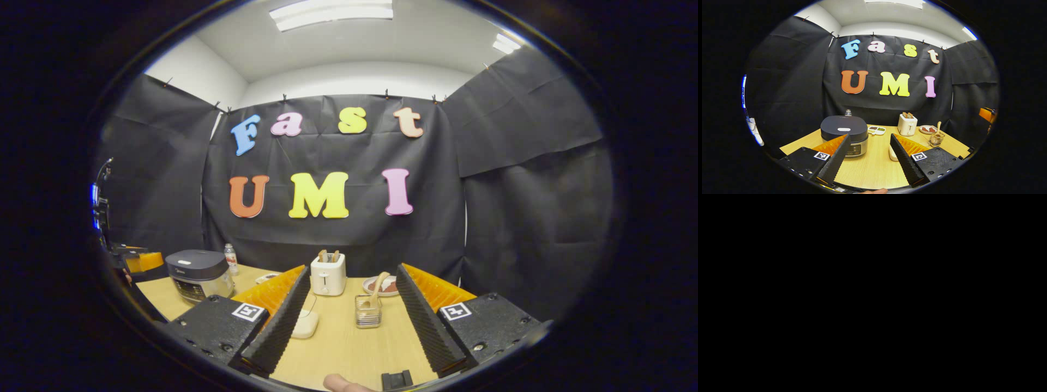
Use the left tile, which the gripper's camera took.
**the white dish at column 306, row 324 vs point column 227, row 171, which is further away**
point column 227, row 171

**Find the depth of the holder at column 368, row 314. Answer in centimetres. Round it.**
41 cm

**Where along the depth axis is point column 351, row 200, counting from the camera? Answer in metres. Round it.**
1.03 m

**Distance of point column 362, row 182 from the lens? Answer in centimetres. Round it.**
105 cm

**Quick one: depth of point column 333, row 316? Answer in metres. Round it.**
0.46 m

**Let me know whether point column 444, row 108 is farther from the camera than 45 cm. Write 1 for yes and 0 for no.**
1

